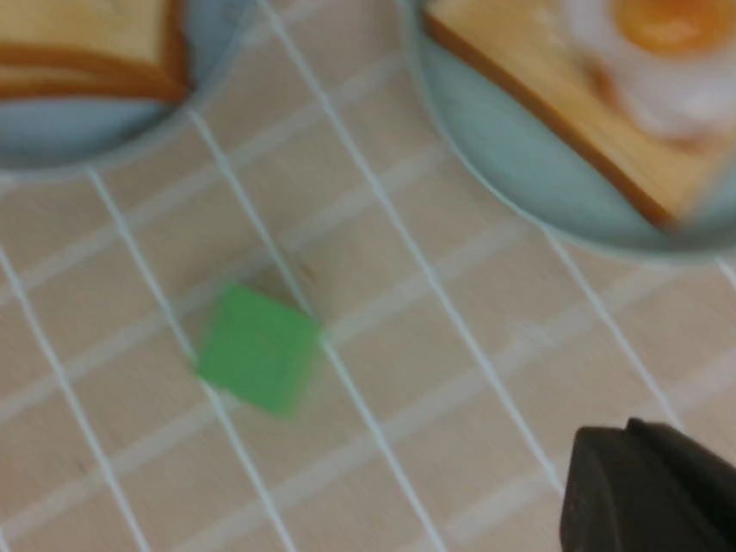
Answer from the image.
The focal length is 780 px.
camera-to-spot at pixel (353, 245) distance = 0.30 m.
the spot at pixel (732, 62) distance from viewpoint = 0.27 m.
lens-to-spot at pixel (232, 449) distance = 0.28 m.
